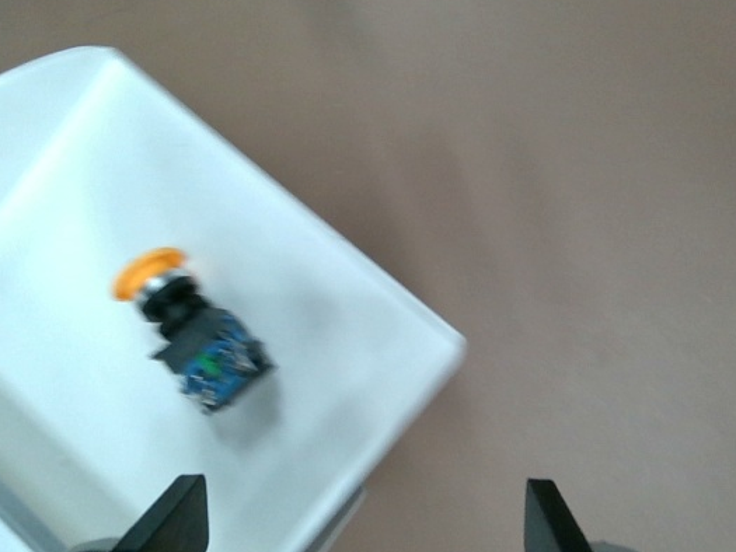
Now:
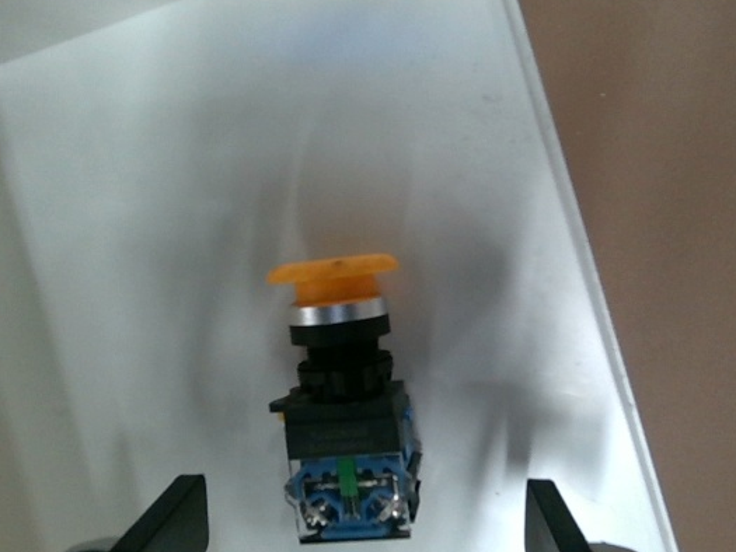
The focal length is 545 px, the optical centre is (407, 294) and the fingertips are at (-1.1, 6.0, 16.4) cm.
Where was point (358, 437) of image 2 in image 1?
[200, 340]
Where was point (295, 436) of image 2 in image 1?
[171, 361]
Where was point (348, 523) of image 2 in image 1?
[223, 388]
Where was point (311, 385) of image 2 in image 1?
[165, 332]
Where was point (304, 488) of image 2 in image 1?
[192, 386]
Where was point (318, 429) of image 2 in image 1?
[178, 349]
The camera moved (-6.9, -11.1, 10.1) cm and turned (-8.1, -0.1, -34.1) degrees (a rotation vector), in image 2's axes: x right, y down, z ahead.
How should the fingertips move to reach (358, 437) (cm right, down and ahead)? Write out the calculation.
Match in image 1: (200, 340)
Lens distortion: small
Corrected for the turn = (200, 340) rotated by (8.1, 0.1, 34.1) degrees = (231, 142)
Parallax in y = 142 − 437 = -295 px
Pixels from centre = 142 − 294 = -152 px
Depth = (focal length × move down − pixels from centre × move ahead) / parallax = (545 × (-11.1) − (-152) × 10.1) / (-295) = (-6049.5 − (-1535.2)) / (-295) = -4514.3 / (-295) = 15.3 cm
Right of the camera = (x − centre x) × depth / focal length = (358 − 407) × 15.3 / 545 = -1.4 cm
Down from the camera = (y − centre y) × depth / focal length = (437 − 294) × 15.3 / 545 = 4.0 cm
Offset = (right, down, depth) − fingertips = (-1.4, 4.0, 15.3) − (-1.1, 6.0, 16.4) = (-0.3, -2.0, -1.1) cm
Would closing now pinch that exact spot? no
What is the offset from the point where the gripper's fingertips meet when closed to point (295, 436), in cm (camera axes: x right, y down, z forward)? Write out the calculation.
Match in image 1: (171, 361)
Lens distortion: small
Corrected for the turn = (171, 361) rotated by (8.1, 0.1, 34.1) degrees = (195, 143)
Parallax in y = 143 − 436 = -293 px
Pixels from centre = 143 − 294 = -151 px
Depth = (focal length × move down − pixels from centre × move ahead) / parallax = (545 × (-11.1) − (-151) × 10.1) / (-293) = (-6049.5 − (-1525.1)) / (-293) = -4524.4 / (-293) = 15.4 cm
Right of the camera = (x − centre x) × depth / focal length = (295 − 407) × 15.4 / 545 = -3.2 cm
Down from the camera = (y − centre y) × depth / focal length = (436 − 294) × 15.4 / 545 = 4.0 cm
Offset = (right, down, depth) − fingertips = (-3.2, 4.0, 15.4) − (-1.1, 6.0, 16.4) = (-2.1, -2.0, -1.0) cm
Would closing now pinch that exact spot? no
